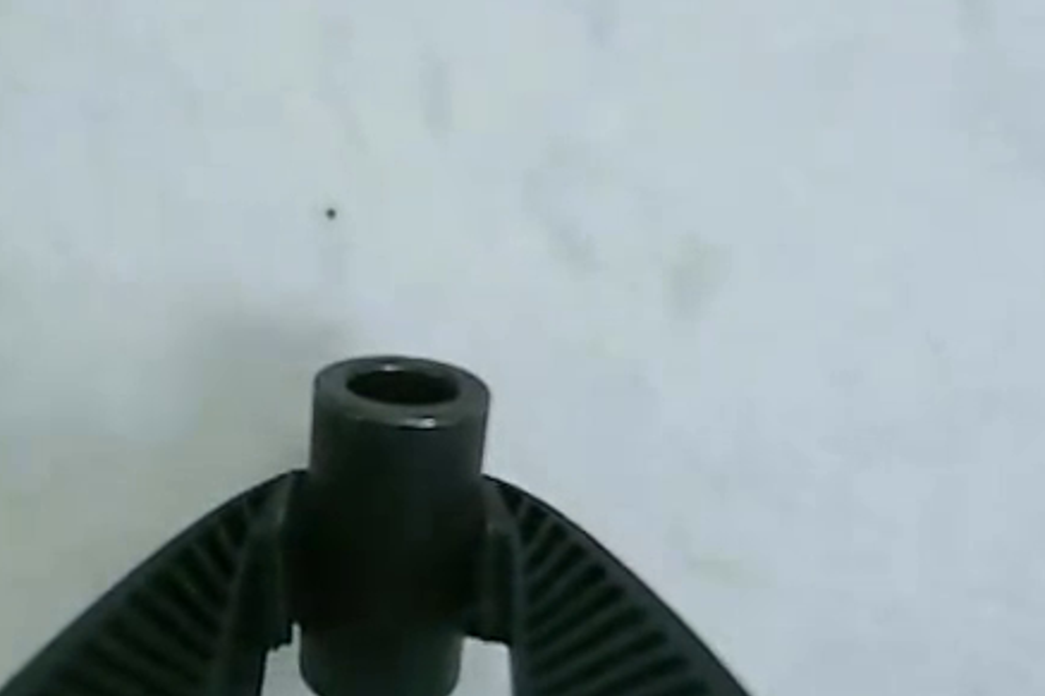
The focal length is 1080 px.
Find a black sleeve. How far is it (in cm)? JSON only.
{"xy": [398, 505], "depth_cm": 11.3}
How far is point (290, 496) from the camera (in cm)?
12.5
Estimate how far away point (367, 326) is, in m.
0.138
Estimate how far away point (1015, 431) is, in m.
0.141
